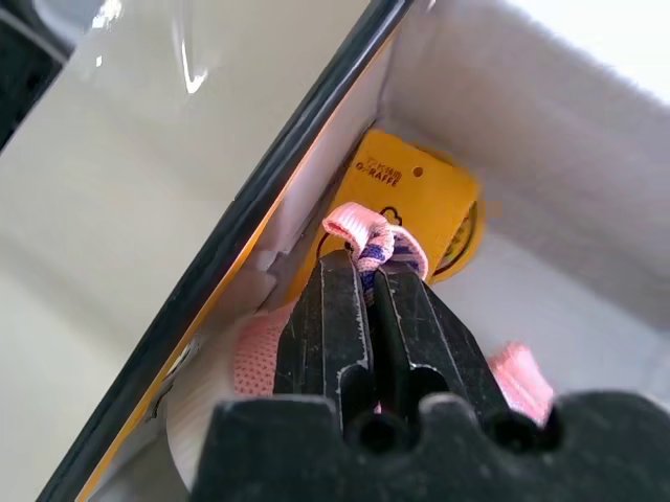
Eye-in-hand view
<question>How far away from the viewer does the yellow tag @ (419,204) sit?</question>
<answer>12.8 centimetres</answer>
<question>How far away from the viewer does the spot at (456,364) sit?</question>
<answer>6.3 centimetres</answer>
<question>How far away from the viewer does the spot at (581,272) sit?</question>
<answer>13.7 centimetres</answer>
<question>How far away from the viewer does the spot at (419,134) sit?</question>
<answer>13.4 centimetres</answer>
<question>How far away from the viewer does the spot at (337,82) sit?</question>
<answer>7.5 centimetres</answer>
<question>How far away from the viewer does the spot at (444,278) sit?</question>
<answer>13.7 centimetres</answer>
